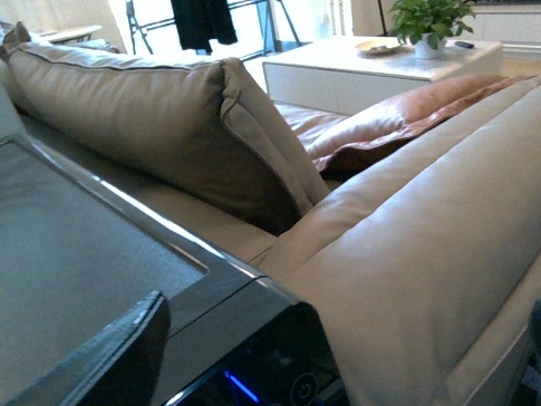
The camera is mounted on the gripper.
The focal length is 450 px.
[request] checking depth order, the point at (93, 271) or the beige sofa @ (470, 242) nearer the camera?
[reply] That would be the point at (93, 271).
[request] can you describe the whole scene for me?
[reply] this looks like a living room seen from beside a beige sofa with cushions on it. a low white table stands beyond the sofa, with bright light coming in at the back. part of a black device with a glowing blue light is close to the camera.
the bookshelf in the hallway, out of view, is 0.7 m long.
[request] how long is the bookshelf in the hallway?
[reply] 0.7 m long
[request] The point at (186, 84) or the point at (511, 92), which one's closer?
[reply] That's the point at (186, 84).
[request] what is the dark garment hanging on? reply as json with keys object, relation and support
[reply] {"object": "dark garment", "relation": "hanging on", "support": "drying rack"}
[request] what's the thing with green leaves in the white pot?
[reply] it's a potted plant.
